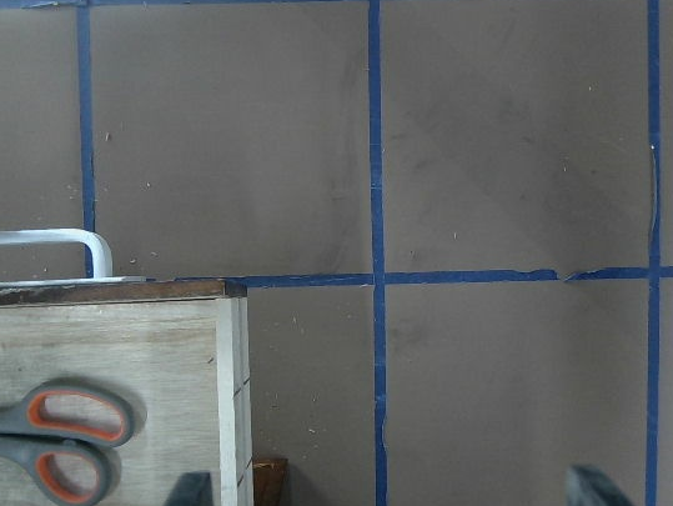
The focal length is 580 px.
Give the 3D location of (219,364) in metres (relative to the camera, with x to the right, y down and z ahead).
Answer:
(-0.067, 0.064, 0.330)

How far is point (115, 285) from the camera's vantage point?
31.4 centimetres

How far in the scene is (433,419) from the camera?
49.5 cm

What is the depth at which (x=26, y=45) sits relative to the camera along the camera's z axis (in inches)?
19.21

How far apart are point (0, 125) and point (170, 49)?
0.512 feet

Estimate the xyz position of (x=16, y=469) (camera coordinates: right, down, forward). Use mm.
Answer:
(-208, 141, 373)

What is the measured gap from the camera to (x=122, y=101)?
49.0 cm

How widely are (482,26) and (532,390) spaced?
1.019 ft

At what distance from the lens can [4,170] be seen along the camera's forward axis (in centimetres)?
49.0

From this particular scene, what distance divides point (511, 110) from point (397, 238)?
143 millimetres

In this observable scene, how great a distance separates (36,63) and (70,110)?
1.87 inches

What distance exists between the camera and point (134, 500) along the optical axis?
1.215ft

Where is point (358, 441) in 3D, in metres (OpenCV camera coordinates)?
(0.019, 0.163, 0.496)

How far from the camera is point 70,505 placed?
36.2cm

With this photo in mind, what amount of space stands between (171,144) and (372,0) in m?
0.206

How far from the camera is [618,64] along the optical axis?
19.27 inches

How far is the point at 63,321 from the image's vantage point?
0.377 metres

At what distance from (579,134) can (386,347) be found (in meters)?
0.244
